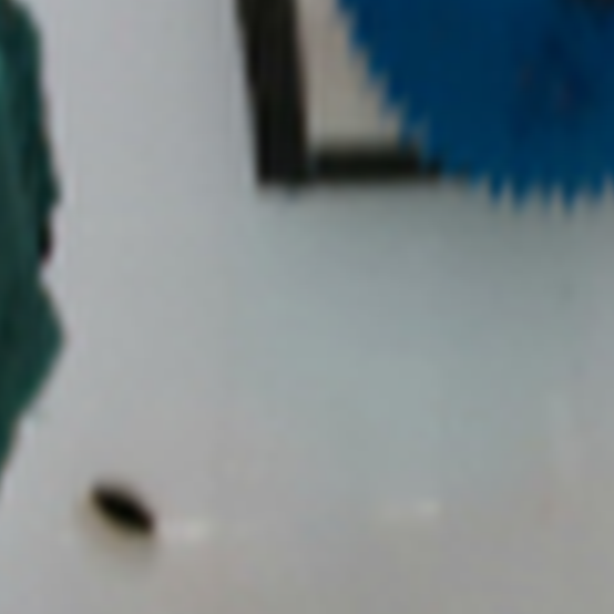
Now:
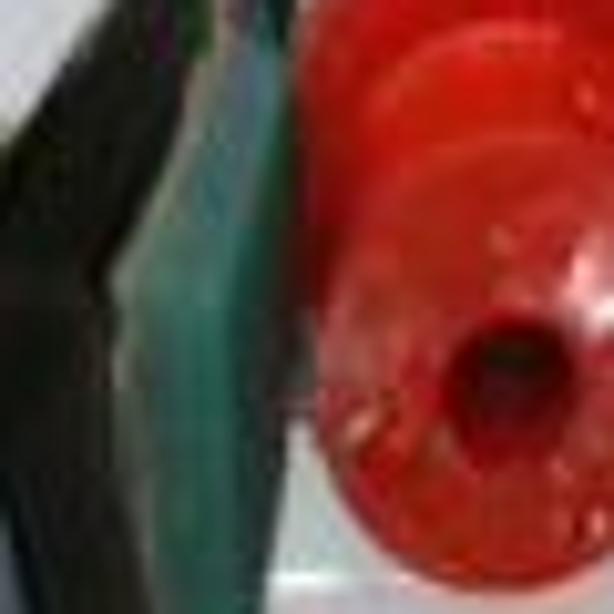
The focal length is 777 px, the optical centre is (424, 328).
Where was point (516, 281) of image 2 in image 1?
out of view
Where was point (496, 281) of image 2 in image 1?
out of view
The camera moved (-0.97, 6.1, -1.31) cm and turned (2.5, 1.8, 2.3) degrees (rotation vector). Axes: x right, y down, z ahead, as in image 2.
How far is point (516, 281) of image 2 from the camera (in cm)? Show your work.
Same point in image 1: out of view, so can't triangulate
Depth ≈ 7.7 cm
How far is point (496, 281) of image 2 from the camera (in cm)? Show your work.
Same point in image 1: out of view, so can't triangulate
Depth ≈ 7.7 cm
